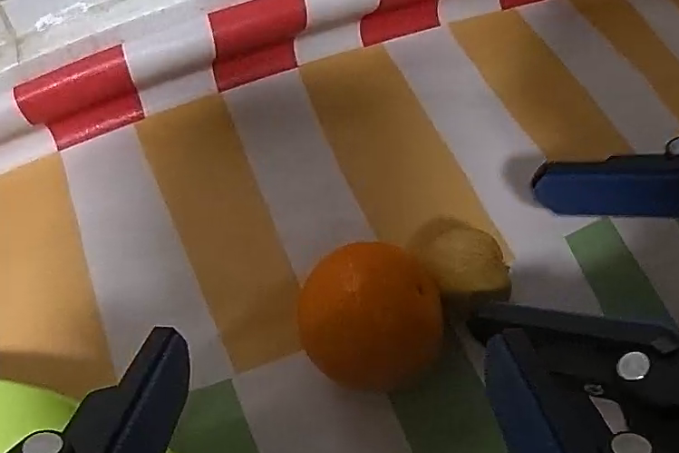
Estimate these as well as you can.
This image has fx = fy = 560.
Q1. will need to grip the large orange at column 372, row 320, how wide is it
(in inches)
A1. 1.5 inches

